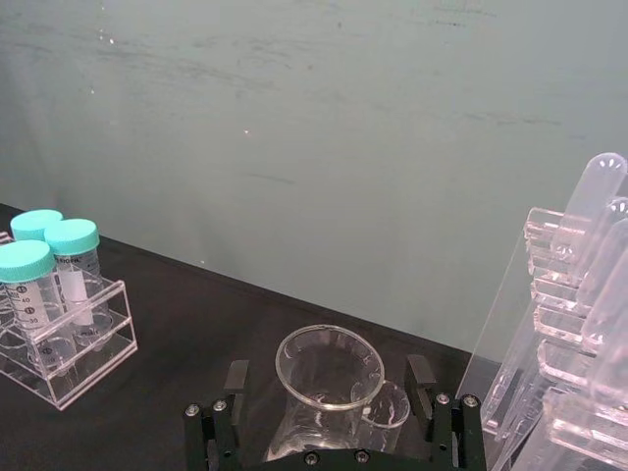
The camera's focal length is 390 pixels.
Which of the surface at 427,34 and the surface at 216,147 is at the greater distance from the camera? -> the surface at 216,147
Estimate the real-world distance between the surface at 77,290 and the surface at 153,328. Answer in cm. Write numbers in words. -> ten centimetres
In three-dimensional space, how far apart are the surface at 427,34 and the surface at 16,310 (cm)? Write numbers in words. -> sixty centimetres
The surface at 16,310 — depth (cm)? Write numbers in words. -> twenty-six centimetres
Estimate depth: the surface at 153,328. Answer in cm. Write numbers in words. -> thirty-seven centimetres
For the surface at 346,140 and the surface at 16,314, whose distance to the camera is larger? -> the surface at 346,140
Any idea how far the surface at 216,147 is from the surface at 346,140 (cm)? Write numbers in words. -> twenty-nine centimetres
